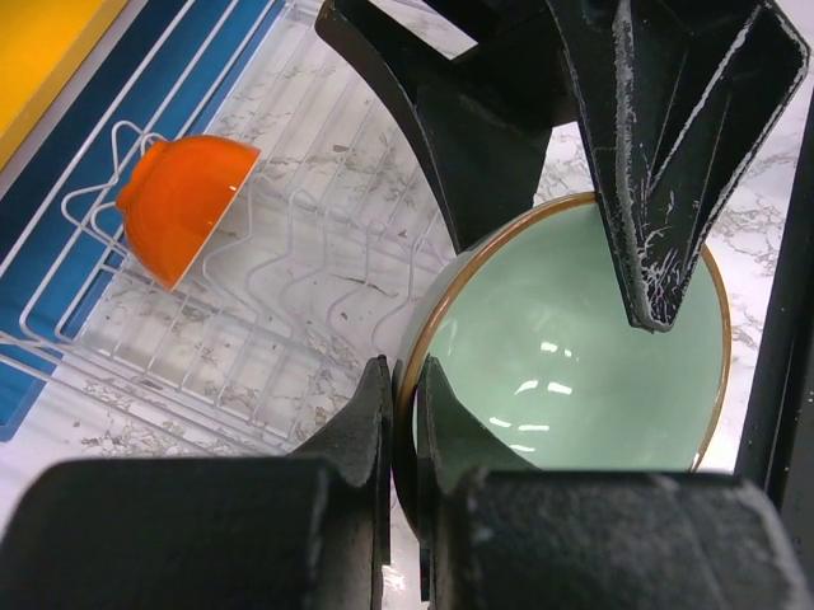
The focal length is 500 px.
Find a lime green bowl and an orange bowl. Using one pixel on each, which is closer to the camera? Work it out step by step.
Lime green bowl: pixel (580, 390), depth ≈ 18.0 cm
Orange bowl: pixel (185, 183), depth ≈ 30.2 cm
Compare the depths: 18.0 < 30.2
Closer to the camera: lime green bowl
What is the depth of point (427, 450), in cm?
8.1
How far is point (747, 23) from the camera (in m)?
0.118
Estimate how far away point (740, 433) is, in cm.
37.2
